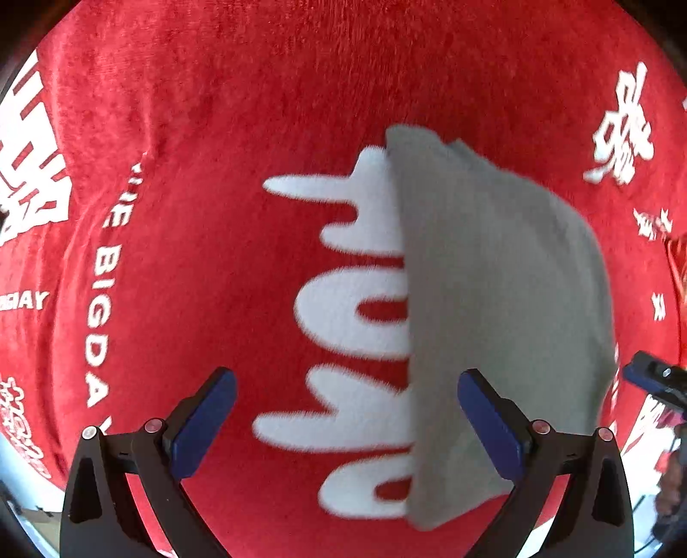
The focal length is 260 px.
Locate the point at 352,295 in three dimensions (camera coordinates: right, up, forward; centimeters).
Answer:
(0.5, -0.2, 19.0)

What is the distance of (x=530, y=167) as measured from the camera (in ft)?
0.747

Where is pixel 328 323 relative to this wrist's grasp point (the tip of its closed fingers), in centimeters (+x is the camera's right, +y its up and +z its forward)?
(-1.2, 1.2, 5.7)

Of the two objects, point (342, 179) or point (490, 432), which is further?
point (342, 179)

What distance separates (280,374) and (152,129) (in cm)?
30.4

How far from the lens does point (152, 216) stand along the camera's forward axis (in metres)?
0.205

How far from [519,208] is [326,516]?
321mm

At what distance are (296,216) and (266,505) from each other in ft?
0.796

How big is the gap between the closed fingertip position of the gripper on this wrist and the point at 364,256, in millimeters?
91

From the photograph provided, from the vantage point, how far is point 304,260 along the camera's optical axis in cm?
20.0

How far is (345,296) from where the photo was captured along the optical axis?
0.190m

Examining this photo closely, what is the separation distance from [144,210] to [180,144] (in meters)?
0.080

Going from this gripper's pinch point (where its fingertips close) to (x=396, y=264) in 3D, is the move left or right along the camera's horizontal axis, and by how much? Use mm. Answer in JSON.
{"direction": "right", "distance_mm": 38}

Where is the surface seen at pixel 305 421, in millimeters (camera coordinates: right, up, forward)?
(-29, -93, 173)

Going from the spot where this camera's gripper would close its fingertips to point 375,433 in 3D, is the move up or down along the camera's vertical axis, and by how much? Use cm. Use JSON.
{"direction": "down", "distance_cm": 6.5}

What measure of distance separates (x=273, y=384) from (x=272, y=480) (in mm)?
81

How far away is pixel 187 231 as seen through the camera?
8.14 inches

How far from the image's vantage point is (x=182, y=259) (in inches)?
7.85

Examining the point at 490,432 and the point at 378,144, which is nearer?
the point at 490,432

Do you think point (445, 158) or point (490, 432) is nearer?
point (490, 432)

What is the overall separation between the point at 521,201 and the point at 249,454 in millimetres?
331

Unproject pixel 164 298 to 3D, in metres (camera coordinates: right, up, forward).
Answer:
(-0.156, -0.005, 0.190)

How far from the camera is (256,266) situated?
20.1 cm

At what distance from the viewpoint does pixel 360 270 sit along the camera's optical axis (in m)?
0.194

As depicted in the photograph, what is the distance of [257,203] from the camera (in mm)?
213
